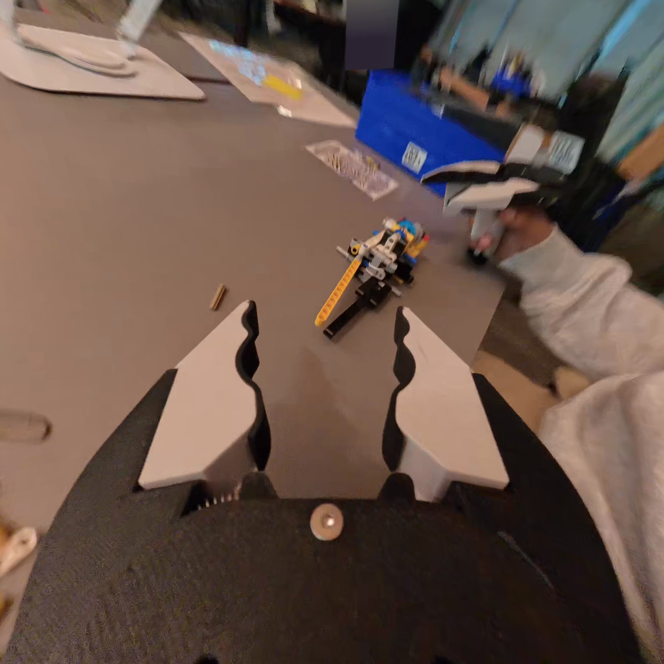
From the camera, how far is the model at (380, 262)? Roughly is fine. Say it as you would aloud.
eleven inches

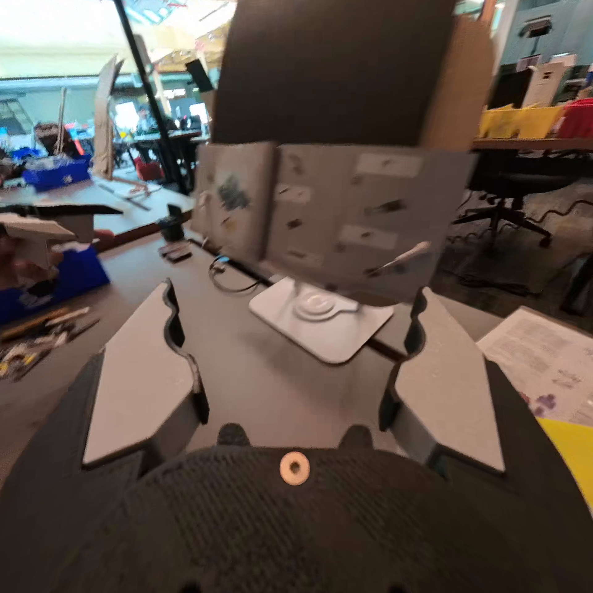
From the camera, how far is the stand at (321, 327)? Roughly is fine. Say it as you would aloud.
sixteen inches

